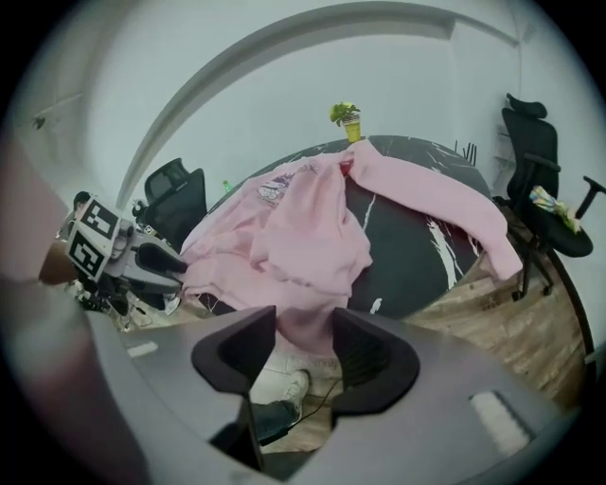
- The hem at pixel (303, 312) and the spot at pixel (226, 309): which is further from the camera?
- the spot at pixel (226, 309)
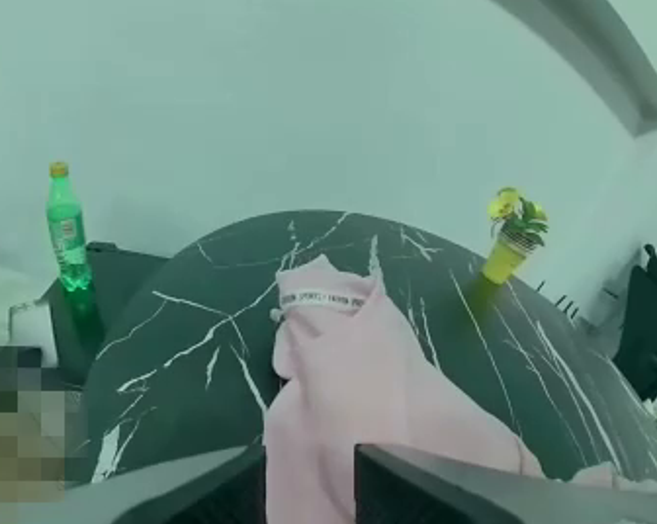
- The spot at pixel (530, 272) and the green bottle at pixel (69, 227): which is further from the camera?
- the spot at pixel (530, 272)
